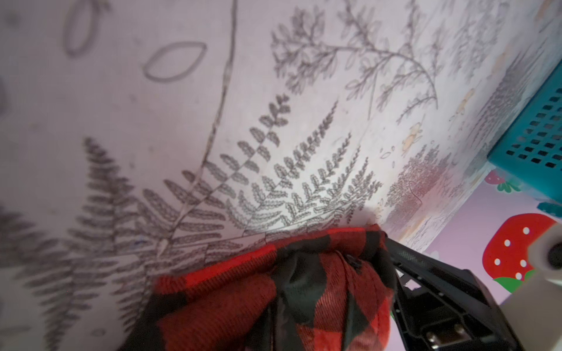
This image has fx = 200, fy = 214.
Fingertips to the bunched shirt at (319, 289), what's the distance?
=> Looks like 2.2 cm.
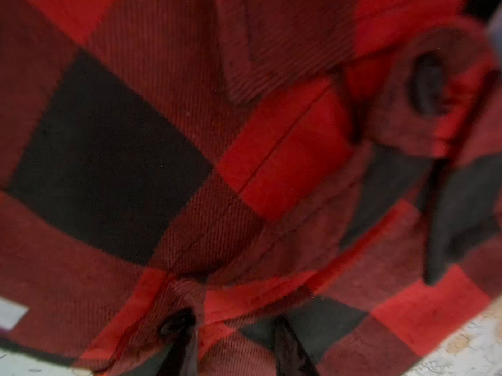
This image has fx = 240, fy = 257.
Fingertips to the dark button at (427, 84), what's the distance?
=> Looks like 9.6 cm.
